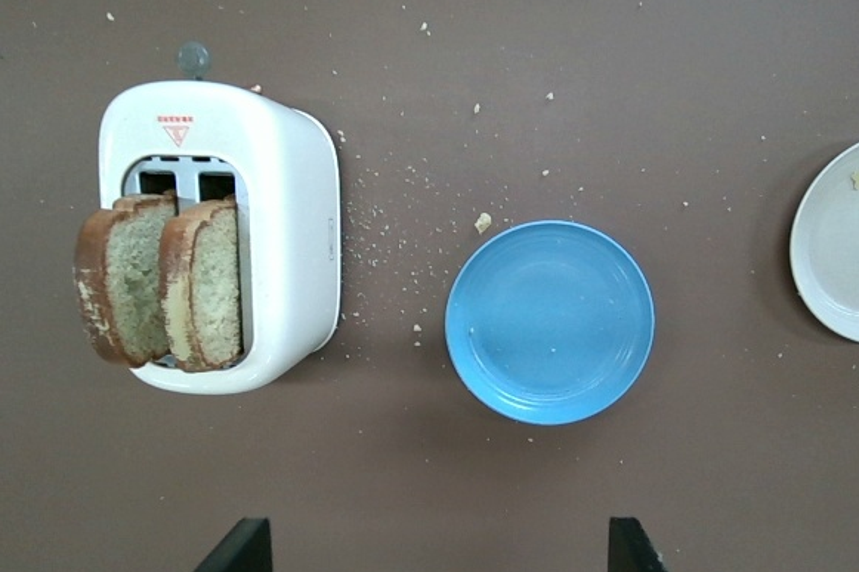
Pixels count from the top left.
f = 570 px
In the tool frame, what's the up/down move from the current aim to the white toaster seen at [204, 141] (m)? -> up: 0.158
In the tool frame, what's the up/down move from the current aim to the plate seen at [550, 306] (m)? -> up: 0.034
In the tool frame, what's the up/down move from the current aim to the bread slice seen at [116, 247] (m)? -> up: 0.086
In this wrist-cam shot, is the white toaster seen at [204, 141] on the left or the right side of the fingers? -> left
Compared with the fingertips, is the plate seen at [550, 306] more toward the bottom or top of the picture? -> top
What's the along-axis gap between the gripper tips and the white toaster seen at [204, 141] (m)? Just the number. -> 0.232
